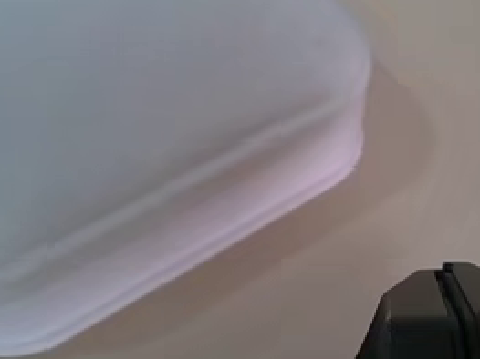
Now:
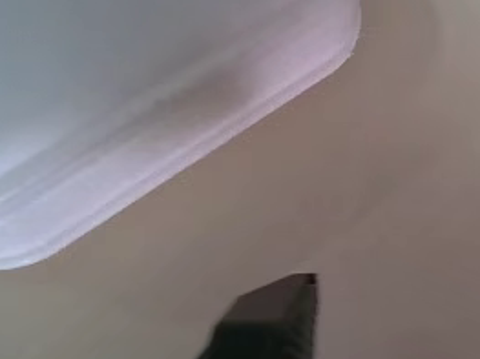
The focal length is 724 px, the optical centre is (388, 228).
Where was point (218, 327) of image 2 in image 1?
on the gripper
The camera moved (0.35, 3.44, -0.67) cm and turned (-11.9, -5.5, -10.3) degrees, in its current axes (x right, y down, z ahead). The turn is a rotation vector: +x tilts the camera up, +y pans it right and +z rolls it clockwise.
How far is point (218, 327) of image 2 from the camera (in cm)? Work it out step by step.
In image 1: it moves with the camera, so can't triangulate
Estimated depth ≈ 7.5 cm
